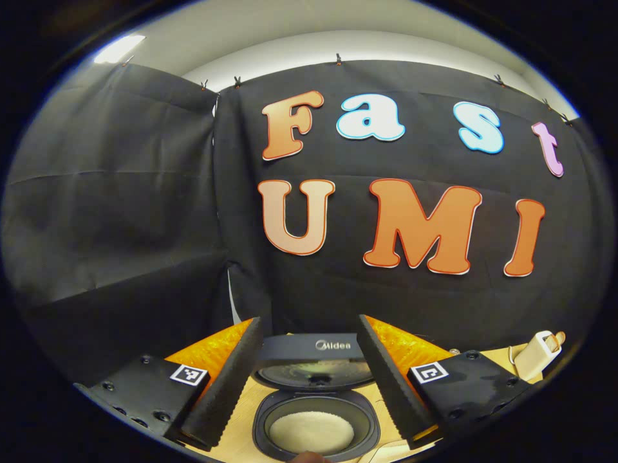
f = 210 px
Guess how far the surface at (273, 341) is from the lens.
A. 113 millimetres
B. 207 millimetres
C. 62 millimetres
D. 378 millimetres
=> B.
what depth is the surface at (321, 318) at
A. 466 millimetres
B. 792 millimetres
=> B.
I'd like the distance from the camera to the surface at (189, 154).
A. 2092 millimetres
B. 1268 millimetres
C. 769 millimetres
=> C.
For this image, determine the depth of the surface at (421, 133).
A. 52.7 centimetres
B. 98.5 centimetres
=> A.
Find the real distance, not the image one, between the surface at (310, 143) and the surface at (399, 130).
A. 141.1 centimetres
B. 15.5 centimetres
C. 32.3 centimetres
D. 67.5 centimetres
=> C.
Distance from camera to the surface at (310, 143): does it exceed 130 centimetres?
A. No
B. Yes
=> A.
